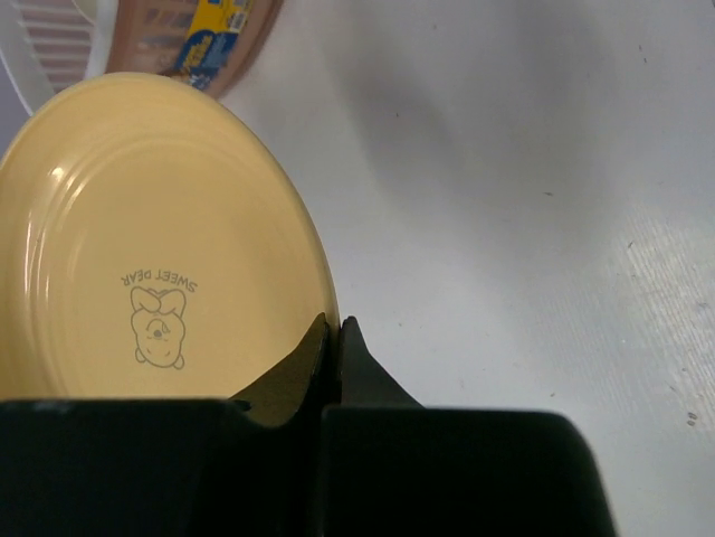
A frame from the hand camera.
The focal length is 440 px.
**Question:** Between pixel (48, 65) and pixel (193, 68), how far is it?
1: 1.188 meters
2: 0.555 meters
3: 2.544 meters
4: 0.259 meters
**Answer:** 4

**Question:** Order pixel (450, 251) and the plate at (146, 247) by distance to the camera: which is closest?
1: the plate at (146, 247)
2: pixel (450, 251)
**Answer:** 1

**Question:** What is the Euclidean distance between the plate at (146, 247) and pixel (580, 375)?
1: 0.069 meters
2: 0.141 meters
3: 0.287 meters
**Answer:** 3

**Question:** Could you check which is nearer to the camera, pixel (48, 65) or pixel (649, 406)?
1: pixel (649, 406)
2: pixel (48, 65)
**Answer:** 1

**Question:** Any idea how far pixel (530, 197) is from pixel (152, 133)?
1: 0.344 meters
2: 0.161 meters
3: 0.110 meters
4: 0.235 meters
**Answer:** 4

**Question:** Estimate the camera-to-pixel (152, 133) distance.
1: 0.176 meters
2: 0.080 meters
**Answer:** 1

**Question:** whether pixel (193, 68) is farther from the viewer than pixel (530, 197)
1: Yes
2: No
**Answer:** 1

